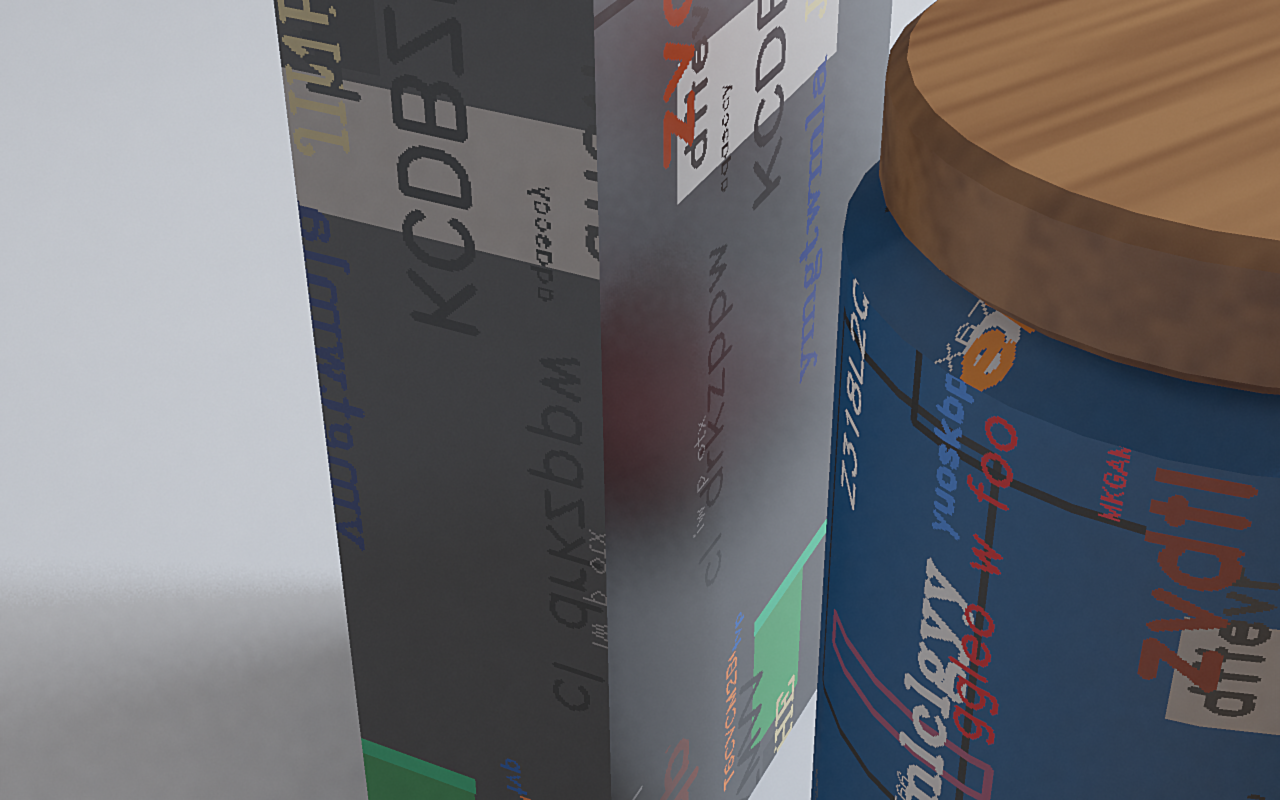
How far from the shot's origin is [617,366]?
22.1 centimetres

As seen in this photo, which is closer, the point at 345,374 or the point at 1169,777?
the point at 1169,777

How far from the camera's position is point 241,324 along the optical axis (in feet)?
1.453

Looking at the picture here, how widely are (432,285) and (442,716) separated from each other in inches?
2.71

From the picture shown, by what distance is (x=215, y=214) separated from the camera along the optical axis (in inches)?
19.25

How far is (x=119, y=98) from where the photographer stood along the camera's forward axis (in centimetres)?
55.0

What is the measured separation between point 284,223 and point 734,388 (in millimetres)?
252

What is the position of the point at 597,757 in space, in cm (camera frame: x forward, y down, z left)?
(25.1, 4.7, 0.6)

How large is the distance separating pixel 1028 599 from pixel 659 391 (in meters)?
0.065

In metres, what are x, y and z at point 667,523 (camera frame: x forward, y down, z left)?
(0.248, 0.016, -0.004)

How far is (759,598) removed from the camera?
0.292m

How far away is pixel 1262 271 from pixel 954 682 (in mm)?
57

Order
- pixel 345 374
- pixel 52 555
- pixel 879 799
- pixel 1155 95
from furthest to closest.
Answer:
pixel 52 555 > pixel 345 374 > pixel 879 799 > pixel 1155 95

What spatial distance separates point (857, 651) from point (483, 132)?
0.231 feet

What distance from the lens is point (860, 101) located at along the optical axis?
0.912ft

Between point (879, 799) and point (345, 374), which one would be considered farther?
point (345, 374)

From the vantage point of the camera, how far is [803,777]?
1.043 ft

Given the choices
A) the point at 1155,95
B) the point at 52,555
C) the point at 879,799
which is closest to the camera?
the point at 1155,95

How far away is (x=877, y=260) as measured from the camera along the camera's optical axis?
0.193 metres

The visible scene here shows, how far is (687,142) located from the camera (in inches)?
8.80

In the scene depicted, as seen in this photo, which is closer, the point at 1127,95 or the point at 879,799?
the point at 1127,95

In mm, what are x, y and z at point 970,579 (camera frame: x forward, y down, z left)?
(187, 18, -32)

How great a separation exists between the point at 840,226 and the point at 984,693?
107 millimetres
